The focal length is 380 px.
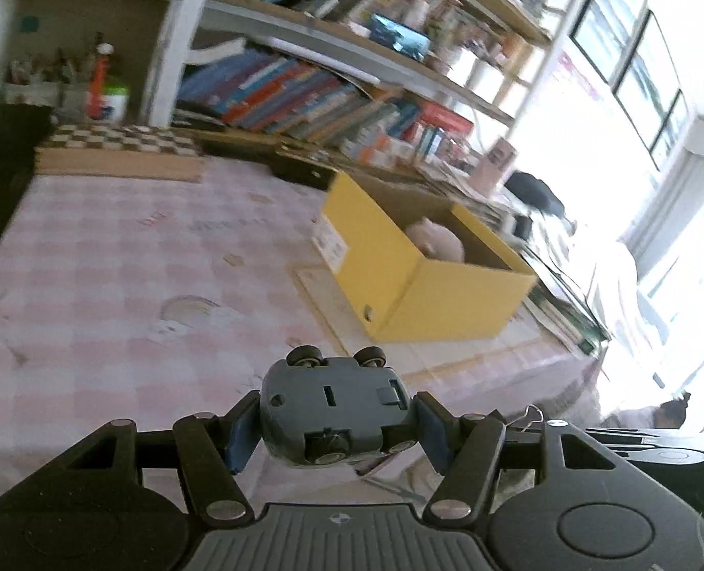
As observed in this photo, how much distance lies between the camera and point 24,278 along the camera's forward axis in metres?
0.28

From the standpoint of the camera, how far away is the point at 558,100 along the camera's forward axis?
145.5 cm

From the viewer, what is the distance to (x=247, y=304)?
15.56 inches

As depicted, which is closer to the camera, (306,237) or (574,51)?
(306,237)

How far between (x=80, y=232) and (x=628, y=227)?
3792 mm

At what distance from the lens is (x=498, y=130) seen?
128.6 centimetres

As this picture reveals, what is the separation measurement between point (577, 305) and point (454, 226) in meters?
0.36

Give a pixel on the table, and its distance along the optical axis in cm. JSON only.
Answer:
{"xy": [112, 286], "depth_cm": 32.9}

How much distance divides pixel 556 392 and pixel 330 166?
70.4cm

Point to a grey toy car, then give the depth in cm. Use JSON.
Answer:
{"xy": [334, 414], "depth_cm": 12.3}

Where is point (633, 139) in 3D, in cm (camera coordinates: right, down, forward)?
(194.0, -103.4, 195.5)

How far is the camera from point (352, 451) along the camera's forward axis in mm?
117

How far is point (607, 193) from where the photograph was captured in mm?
2216

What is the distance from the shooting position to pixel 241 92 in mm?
723

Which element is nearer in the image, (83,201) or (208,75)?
(83,201)

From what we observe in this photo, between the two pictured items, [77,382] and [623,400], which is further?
[623,400]

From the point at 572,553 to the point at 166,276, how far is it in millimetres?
413

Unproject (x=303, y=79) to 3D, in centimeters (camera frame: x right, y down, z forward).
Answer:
(-10.5, -46.9, 77.1)

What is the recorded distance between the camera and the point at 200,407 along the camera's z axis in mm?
273
